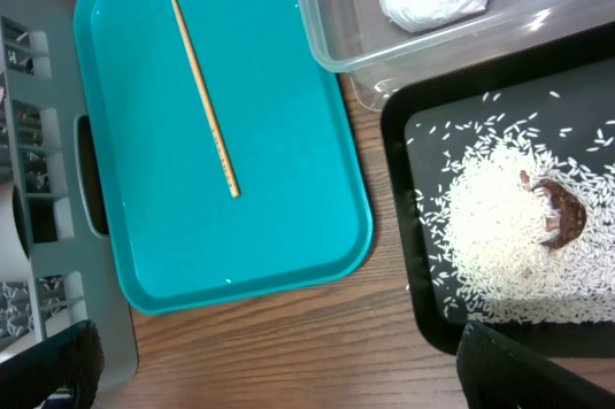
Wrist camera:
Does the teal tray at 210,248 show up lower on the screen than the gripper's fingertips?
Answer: no
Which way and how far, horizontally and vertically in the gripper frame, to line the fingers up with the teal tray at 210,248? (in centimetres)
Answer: 7.2 centimetres left and 13.1 centimetres down
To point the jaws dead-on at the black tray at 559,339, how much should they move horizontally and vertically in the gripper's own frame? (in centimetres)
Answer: 18.5 centimetres right and 11.1 centimetres down
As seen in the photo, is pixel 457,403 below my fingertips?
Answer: yes
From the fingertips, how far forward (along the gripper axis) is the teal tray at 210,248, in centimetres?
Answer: 26.2 centimetres
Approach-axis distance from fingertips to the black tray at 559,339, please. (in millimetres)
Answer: 115 millimetres
